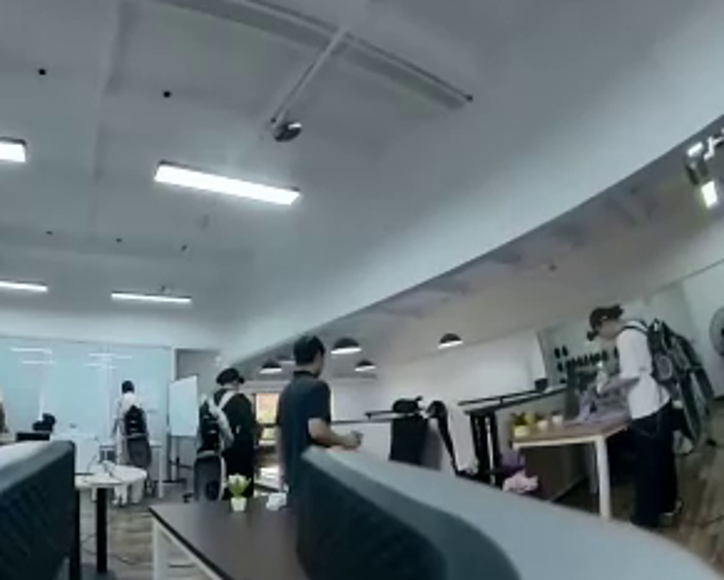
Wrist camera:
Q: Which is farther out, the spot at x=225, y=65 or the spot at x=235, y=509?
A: the spot at x=225, y=65
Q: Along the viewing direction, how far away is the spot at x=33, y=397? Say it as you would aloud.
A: three hundred eighty centimetres
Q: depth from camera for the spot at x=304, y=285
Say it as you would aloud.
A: five hundred four centimetres
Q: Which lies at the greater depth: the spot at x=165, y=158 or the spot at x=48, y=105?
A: the spot at x=165, y=158
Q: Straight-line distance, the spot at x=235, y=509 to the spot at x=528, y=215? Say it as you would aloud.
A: two hundred seventy-four centimetres
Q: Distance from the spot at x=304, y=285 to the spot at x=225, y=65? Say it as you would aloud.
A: three hundred five centimetres
